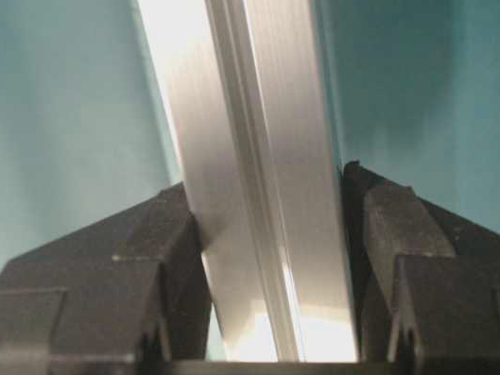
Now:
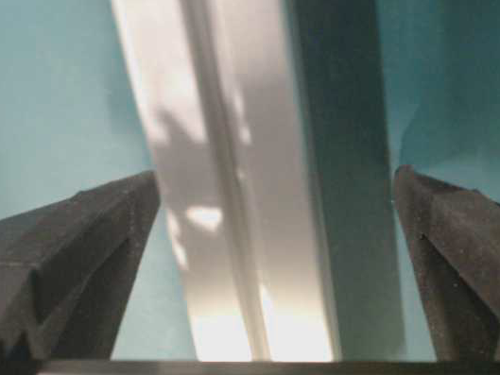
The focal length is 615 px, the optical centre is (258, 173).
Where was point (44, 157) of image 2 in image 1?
[61, 71]
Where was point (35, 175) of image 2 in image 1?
[55, 84]
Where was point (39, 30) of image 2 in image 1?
out of view
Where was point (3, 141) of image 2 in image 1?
[32, 59]
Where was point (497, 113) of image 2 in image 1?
[377, 35]
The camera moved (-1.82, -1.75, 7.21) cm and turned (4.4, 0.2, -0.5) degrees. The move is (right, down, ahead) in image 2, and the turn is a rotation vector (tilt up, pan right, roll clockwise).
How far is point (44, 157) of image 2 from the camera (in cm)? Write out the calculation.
In image 1: (61, 71)
Lens distortion: small
Corrected for the turn = (61, 71) rotated by (-4.4, -0.2, 0.5) degrees = (61, 117)
Disparity in y = 117 - 157 = -40 px
Pixels from centre = 117 - 173 = -56 px
Depth = (focal length · move down - pixels from centre · move ahead) / disparity = (615 · (-1.75) - (-56) · 7.21) / (-40) = (-1076.25 - (-403.76)) / (-40) = -672.49 / (-40) = 16.8 cm
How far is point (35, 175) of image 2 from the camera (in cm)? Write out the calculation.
In image 1: (55, 84)
Lens distortion: small
Corrected for the turn = (55, 84) rotated by (-4.4, -0.2, 0.5) degrees = (55, 130)
Disparity in y = 130 - 175 = -45 px
Pixels from centre = 130 - 173 = -43 px
Depth = (focal length · move down - pixels from centre · move ahead) / disparity = (615 · (-1.75) - (-43) · 7.21) / (-45) = (-1076.25 - (-310.03)) / (-45) = -766.22 / (-45) = 17.0 cm
